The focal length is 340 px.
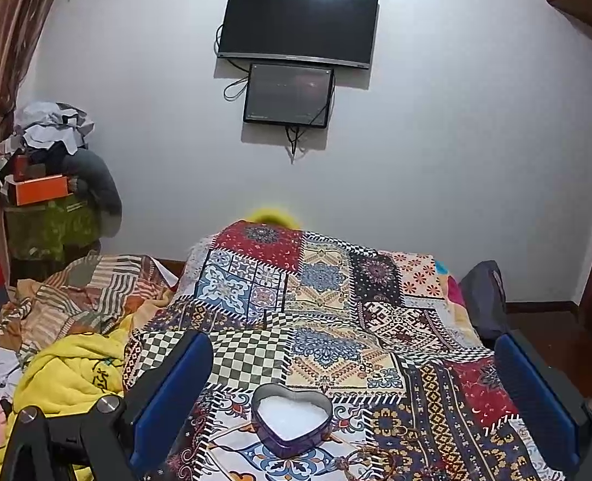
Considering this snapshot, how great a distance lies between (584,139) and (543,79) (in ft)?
1.602

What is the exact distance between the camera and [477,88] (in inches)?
55.63

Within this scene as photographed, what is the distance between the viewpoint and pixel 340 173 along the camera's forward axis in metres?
1.590

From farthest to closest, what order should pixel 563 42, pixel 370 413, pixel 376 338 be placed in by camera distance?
pixel 563 42, pixel 376 338, pixel 370 413

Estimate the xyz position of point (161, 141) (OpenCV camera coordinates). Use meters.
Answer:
(-0.702, -0.494, 1.573)

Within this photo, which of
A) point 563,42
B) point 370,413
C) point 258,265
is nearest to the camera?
point 370,413

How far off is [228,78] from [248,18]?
1.023ft

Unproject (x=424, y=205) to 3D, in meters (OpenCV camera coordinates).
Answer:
(0.650, -0.179, 1.616)

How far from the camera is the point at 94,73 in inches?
57.64

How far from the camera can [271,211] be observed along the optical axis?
65.47 inches

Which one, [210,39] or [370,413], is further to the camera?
[210,39]

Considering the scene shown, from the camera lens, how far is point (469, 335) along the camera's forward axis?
2.399 feet

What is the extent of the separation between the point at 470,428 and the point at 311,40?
1.546 meters

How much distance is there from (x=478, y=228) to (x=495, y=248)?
0.612 ft

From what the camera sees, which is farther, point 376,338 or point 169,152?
point 169,152

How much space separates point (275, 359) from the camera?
1.539 feet

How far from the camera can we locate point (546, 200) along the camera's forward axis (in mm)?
1559

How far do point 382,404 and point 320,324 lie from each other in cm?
24.5

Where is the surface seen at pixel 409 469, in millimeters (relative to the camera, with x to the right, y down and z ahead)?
(118, 266, 304)

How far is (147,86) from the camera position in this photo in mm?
1491

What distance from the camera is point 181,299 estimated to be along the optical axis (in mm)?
712

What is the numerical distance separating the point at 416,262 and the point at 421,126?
0.858 metres

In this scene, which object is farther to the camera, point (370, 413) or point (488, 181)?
point (488, 181)
